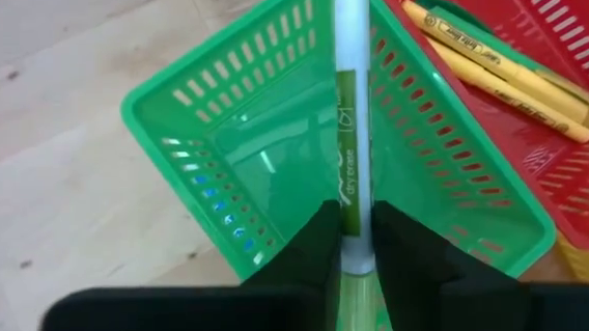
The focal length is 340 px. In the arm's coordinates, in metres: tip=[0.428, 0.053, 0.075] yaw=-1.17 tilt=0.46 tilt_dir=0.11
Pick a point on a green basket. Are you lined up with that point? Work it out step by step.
Green basket: at (299, 161)
Spot straight below the gripper: (352, 212)
Gap right in the image ≈ -0.013 m
Gap up in the image ≈ 0.021 m
Image right, in the arm's axes = (cos(yaw), sin(yaw)) = (cos(-1.17), sin(-1.17)) = (0.390, -0.921)
Image up, in the arm's axes = (-sin(yaw), cos(yaw)) = (0.921, 0.390)
Move = gap right · image right + gap up · image up = -0.013 · (0.390, -0.921) + 0.021 · (0.921, 0.390) = (0.014, 0.020) m
New position = tip + move = (0.428, 0.053) + (0.014, 0.020) = (0.442, 0.073) m
Distance to move = √(0.014² + 0.020²) = 0.024 m
Lined up (within 0.02 m)? 0.024 ≥ 0.02, so no
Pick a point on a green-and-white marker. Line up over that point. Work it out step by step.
Green-and-white marker: at (349, 131)
Spot straight below the gripper: (352, 212)
Gap right in the image ≈ -0.004 m
Gap up in the image ≈ 0.023 m
Image right, in the arm's axes = (cos(yaw), sin(yaw)) = (cos(-1.17), sin(-1.17)) = (0.390, -0.921)
Image up, in the arm's axes = (-sin(yaw), cos(yaw)) = (0.921, 0.390)
Move = gap right · image right + gap up · image up = -0.004 · (0.390, -0.921) + 0.023 · (0.921, 0.390) = (0.020, 0.013) m
New position = tip + move = (0.428, 0.053) + (0.020, 0.013) = (0.448, 0.066) m
Distance to move = √(0.020² + 0.013²) = 0.024 m
Lined up before moving (within 0.02 m)? 0.024 ≥ 0.02, so no
